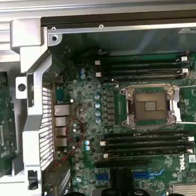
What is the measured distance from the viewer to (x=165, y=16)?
21.2 cm

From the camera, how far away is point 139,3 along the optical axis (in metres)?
0.386

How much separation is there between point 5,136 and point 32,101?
13.9 cm

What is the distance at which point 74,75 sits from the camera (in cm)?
36.4

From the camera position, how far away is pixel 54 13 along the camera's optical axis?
38.9 cm

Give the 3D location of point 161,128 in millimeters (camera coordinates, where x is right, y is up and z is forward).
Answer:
(111, -53, 355)

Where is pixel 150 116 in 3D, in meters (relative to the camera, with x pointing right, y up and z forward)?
(0.091, -0.032, 0.356)

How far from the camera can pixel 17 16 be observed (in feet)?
1.281

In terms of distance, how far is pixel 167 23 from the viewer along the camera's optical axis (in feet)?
0.697

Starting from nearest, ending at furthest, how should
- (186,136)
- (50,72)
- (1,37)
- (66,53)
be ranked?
(50,72) < (66,53) < (186,136) < (1,37)

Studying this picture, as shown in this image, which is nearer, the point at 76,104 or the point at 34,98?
the point at 34,98

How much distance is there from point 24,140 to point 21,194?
0.219m

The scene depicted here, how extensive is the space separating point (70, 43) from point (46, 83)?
76mm

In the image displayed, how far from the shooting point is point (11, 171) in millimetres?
341

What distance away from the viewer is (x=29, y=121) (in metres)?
0.218

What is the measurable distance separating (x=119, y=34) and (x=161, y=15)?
0.159ft

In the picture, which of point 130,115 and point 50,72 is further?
point 130,115
